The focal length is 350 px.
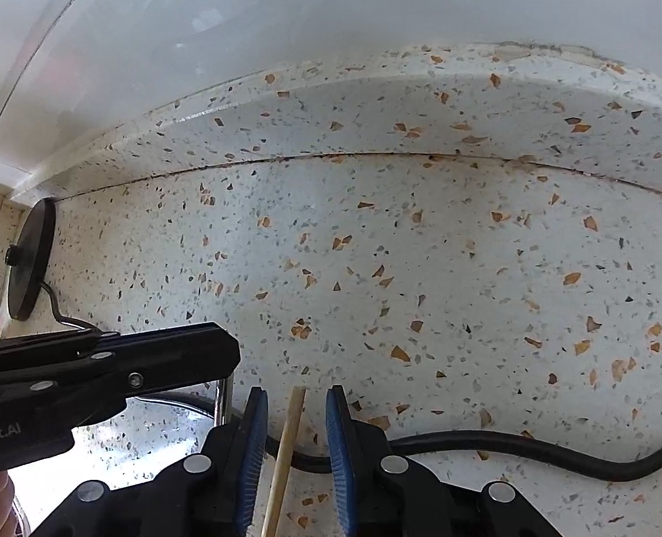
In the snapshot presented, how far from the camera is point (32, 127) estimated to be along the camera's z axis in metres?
0.174

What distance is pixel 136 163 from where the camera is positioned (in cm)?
19.7

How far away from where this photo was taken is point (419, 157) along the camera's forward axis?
0.443ft

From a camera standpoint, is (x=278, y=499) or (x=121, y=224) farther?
(x=121, y=224)

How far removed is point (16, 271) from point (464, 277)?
473 millimetres

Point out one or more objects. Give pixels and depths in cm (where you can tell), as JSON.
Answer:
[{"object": "metal chopstick", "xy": [222, 405], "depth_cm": 13.6}, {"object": "black cable", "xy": [562, 456]}, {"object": "wooden chopstick", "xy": [280, 480], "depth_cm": 11.7}]

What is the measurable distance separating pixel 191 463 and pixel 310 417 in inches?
2.46

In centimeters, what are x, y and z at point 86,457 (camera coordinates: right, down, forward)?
(-17.7, 13.3, 18.4)

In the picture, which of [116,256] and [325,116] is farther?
[116,256]

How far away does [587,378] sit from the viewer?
88mm

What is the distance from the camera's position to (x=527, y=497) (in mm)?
84

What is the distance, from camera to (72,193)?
0.939ft

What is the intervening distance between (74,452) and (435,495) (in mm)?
274

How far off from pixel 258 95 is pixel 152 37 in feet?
0.169

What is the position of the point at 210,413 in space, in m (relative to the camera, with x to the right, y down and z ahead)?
(-0.055, 0.066, 0.145)

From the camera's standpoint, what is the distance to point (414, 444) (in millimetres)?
103

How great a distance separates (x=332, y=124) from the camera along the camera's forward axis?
0.423ft

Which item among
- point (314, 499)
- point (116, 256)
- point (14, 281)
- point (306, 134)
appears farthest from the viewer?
point (14, 281)
